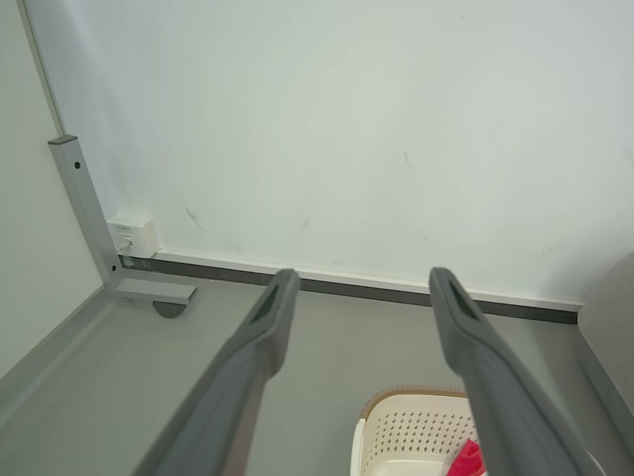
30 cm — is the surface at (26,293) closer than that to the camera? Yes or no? No
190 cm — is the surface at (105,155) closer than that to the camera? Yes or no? Yes
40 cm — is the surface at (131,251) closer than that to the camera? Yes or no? No
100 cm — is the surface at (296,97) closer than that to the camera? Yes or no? Yes
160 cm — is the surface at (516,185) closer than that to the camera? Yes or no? Yes
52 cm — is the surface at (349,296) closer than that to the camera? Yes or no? No
